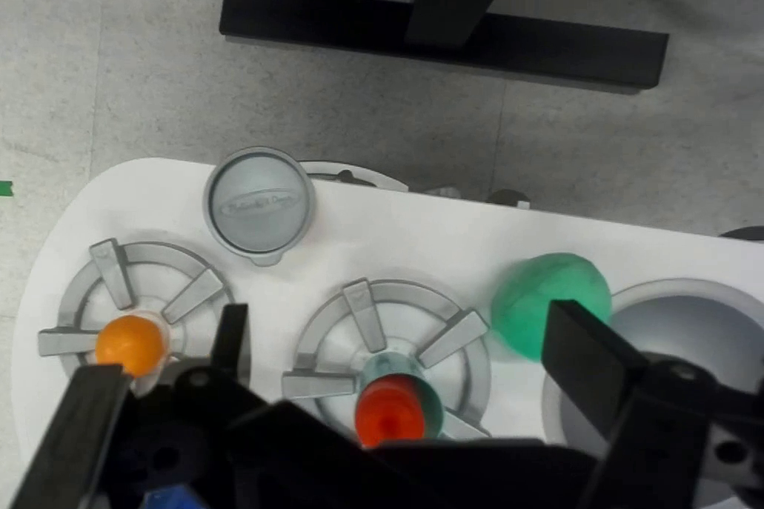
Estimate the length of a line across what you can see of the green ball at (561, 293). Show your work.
Real span ≈ 6.8 cm
Endpoints: (495, 331), (599, 272)
Apparent span = √((599 − 495)² + (331 − 272)²) = 120 px
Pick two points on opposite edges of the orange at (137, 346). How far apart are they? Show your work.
Real span ≈ 4.4 cm
Endpoints: (99, 332), (162, 356)
Apparent span = √((162 − 99)² + (356 − 332)²) = 67 px
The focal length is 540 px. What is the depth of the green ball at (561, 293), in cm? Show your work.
Depth = focal length × real span ÷ apparent span = 540 × 6.8 ÷ 120 = 30.6 cm
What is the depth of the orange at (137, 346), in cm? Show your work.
Depth = focal length × real span ÷ apparent span = 540 × 4.4 ÷ 67 = 35.5 cm
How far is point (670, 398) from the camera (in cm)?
10.3
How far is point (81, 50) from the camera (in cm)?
87.5
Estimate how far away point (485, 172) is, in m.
0.834
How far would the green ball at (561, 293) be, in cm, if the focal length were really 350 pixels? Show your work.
Depth = focal length × real span ÷ apparent span = 350 × 6.8 ÷ 120 = 19.8 cm
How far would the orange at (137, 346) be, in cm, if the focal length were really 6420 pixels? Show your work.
Depth = focal length × real span ÷ apparent span = 6420 × 4.4 ÷ 67 = 421.6 cm
